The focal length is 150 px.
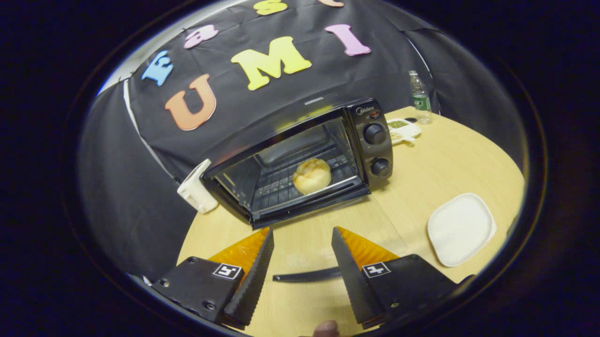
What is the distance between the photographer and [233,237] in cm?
35.0

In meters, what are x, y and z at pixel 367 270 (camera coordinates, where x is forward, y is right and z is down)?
(0.062, 0.038, 0.064)

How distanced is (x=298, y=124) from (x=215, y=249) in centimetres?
42.7

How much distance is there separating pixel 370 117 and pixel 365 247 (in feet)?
0.694

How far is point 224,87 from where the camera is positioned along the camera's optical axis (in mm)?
594

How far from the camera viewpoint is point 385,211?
0.244 m

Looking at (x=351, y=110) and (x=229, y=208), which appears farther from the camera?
(x=229, y=208)

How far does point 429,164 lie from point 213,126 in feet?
2.970

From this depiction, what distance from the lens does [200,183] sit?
468mm

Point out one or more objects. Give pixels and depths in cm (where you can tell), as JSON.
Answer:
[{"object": "plastic bottle", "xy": [420, 98]}, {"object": "white square plate", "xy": [461, 229]}, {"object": "bun", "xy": [311, 175], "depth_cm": 32.8}]

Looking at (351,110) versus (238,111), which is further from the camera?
(238,111)

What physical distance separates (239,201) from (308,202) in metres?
0.155

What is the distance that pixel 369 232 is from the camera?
22.4 centimetres

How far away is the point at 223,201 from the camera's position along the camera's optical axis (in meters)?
0.300

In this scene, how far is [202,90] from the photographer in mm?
563

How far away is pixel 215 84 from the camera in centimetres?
57.2

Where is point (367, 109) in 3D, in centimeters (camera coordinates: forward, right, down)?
(20.1, 10.5, -11.2)

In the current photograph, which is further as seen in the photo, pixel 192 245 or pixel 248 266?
pixel 192 245
